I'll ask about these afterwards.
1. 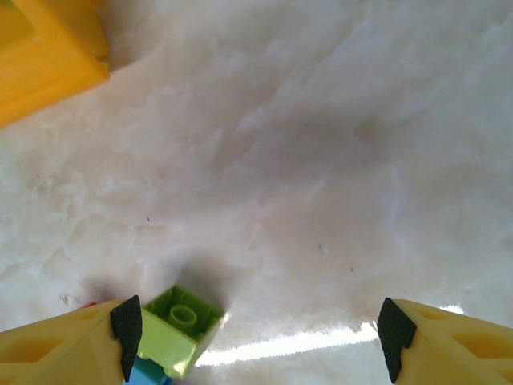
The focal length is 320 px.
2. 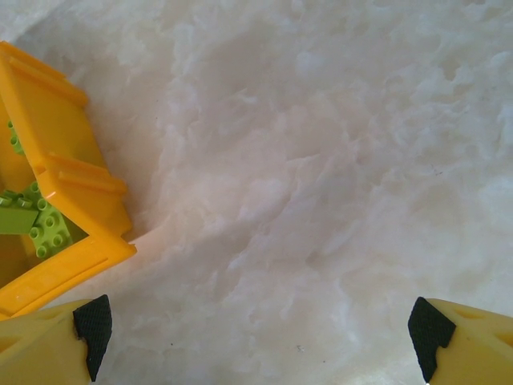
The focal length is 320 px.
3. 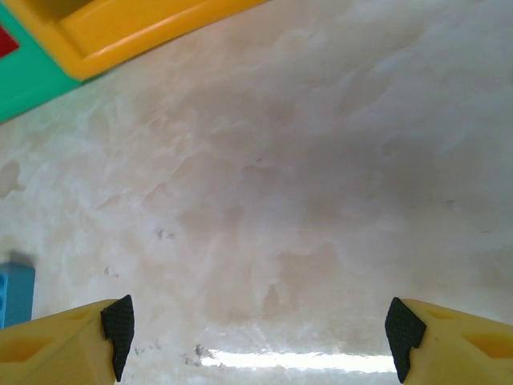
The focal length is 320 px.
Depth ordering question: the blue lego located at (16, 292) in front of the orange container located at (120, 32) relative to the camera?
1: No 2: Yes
1
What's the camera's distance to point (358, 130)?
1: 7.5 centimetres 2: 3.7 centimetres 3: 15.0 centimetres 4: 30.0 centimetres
3
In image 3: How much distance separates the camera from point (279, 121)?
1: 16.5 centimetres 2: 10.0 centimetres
1
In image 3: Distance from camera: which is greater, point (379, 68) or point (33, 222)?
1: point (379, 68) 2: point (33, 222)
2
